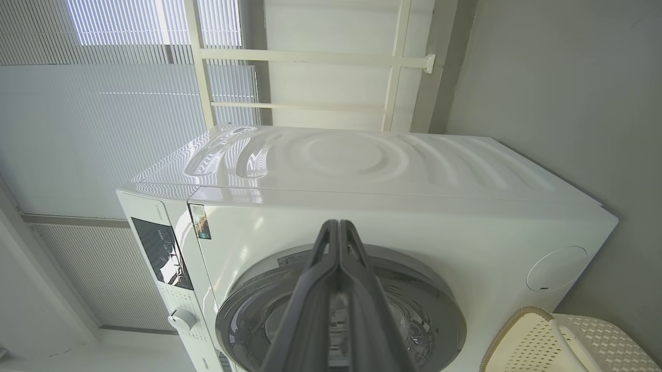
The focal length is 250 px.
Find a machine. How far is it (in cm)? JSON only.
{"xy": [483, 234], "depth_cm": 36.2}
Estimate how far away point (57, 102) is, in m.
1.16
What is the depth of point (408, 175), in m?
0.46
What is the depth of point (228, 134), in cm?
62.4
